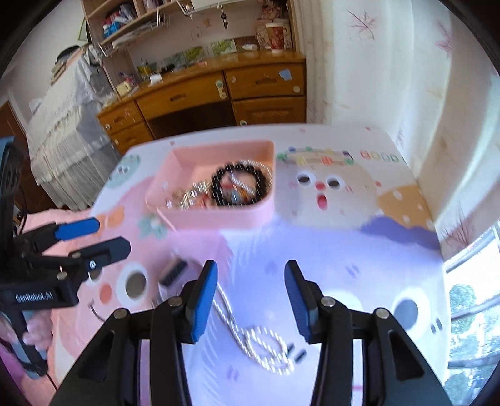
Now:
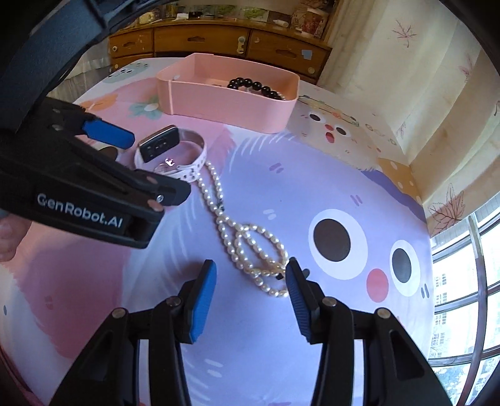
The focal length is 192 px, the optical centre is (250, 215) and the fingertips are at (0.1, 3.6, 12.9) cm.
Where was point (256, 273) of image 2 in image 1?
[265, 361]
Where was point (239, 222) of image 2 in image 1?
[245, 326]
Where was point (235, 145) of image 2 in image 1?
[233, 254]
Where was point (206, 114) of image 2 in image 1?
[202, 227]
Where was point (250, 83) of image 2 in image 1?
[233, 168]
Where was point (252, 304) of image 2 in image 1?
[266, 380]
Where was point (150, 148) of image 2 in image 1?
[168, 281]
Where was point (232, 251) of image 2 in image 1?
[245, 349]
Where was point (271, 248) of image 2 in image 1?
[275, 344]
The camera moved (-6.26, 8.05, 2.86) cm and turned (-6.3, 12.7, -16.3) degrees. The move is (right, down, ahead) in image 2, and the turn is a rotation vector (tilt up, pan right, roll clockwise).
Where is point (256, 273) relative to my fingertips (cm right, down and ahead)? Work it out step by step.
In image 1: (265, 361)
Lens distortion: too large to triangulate
Depth ≈ 12.9 cm
Right of the camera ≈ 0.4 cm
Down from the camera ≈ 4.1 cm
From the fingertips = (right, down, depth) - fingertips = (0.4, 4.1, 12.9) - (0.1, 3.6, 12.9) = (0.3, 0.5, 0.0) cm
Between the fingers? yes
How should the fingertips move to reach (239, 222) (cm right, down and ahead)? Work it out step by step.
In image 1: (245, 326)
Lens distortion: too large to triangulate
Depth ≈ 14.9 cm
Right of the camera = (x - centre x) * depth / focal length = (239 - 250) * 14.9 / 192 = -0.9 cm
Down from the camera = (y - centre y) * depth / focal length = (222 - 215) * 14.9 / 192 = 0.5 cm
From the fingertips = (right, down, depth) - fingertips = (-0.9, 0.5, 14.9) - (0.1, 3.6, 12.9) = (-1.0, -3.1, 2.0) cm
Between the fingers? no
